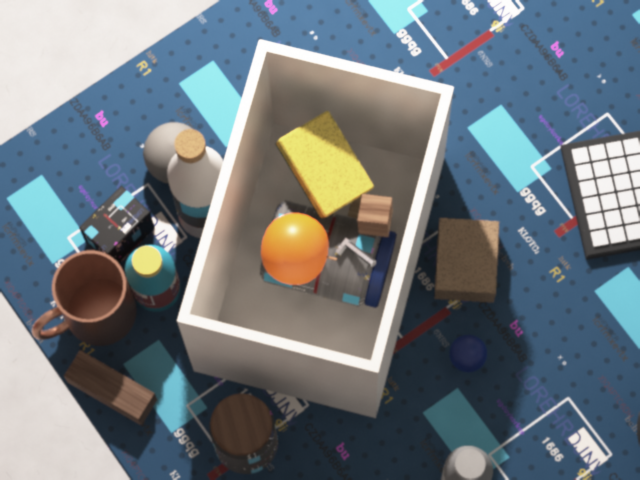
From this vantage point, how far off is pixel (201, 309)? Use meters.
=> 2.09 metres
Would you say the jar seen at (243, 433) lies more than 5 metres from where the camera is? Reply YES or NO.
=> NO
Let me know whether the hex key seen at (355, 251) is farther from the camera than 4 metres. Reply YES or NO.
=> NO
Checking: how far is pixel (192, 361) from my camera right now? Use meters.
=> 2.18 metres
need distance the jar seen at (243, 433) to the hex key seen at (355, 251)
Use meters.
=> 0.22 metres
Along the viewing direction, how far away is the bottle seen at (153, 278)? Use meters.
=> 2.16 metres
